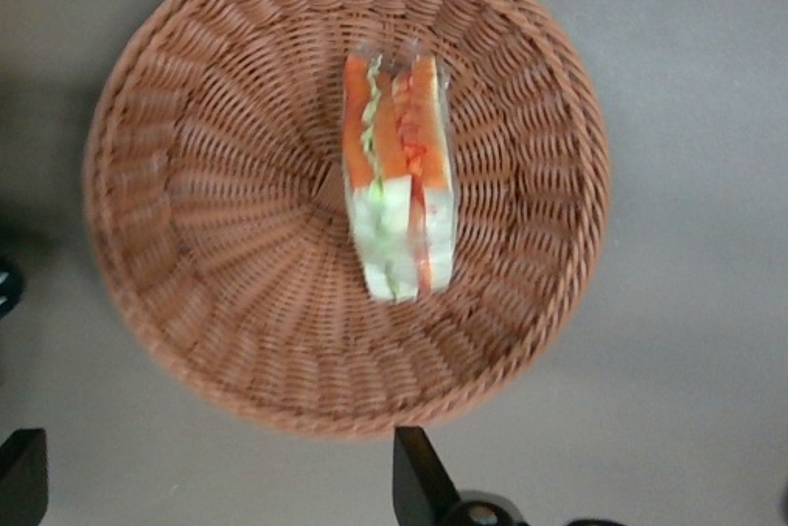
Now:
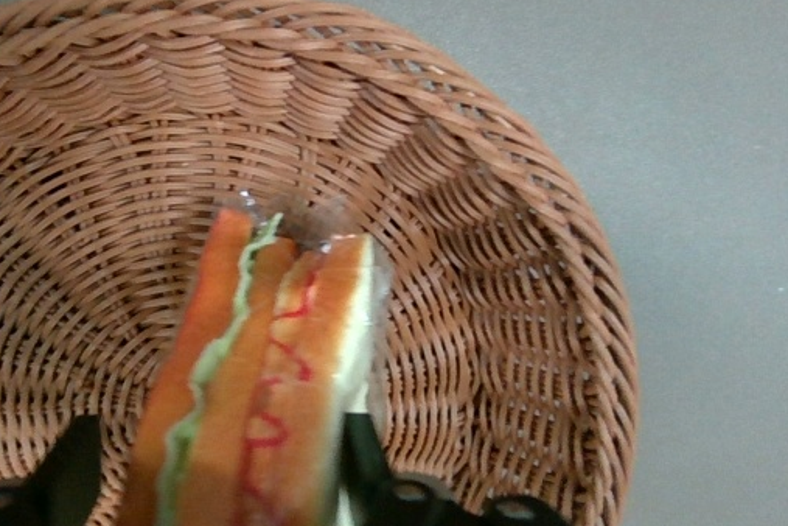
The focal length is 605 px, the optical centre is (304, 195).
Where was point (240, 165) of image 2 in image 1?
[349, 37]
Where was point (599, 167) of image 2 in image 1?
[583, 12]
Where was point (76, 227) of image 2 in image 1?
[261, 84]
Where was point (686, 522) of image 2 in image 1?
[685, 260]
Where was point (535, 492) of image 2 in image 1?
[555, 218]
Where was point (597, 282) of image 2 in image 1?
[568, 67]
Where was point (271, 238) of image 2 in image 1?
[377, 70]
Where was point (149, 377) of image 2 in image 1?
[311, 170]
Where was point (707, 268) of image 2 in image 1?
[674, 73]
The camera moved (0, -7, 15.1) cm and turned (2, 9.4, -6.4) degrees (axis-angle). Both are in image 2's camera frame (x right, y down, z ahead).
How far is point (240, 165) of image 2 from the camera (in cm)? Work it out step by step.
Same point in image 1: (349, 37)
Lens distortion: small
Without the rotation = (349, 37) rotated by (-2, -9.4, 6.4) degrees = (266, 60)
Parallax in y = 60 - 165 = -105 px
Pixels from centre = 60 - 195 = -135 px
Depth = (focal length * move down - pixels from centre * move ahead) / parallax = (605 * (-7) - (-135) * 15.1) / (-105) = (-4235 - (-2038.5)) / (-105) = -2196.5 / (-105) = 20.9 cm
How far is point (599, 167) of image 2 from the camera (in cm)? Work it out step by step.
Same point in image 1: (583, 12)
Lens distortion: small
Without the rotation = (583, 12) rotated by (-2, -9.4, 6.4) degrees = (484, 70)
Parallax in x = 484 - 599 = -115 px
Pixels from centre = 484 - 304 = 180 px
Depth = (focal length * move right - pixels from centre * move ahead) / parallax = (605 * 0 - 180 * 15.1) / (-115) = (0 - 2718) / (-115) = -2718 / (-115) = 23.6 cm
